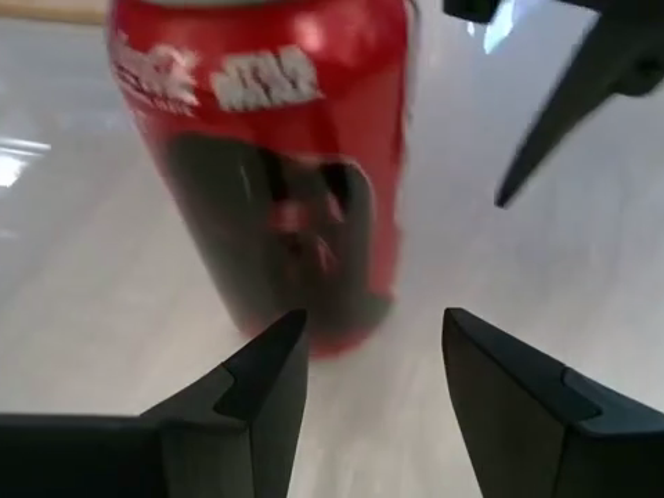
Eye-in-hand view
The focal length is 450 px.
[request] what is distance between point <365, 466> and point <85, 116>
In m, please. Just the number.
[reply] 0.254
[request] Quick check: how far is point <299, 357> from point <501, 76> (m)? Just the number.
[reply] 0.243
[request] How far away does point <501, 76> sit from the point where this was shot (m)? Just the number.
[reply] 0.269
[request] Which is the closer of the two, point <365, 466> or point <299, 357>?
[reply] point <299, 357>
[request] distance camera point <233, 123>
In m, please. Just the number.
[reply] 0.086
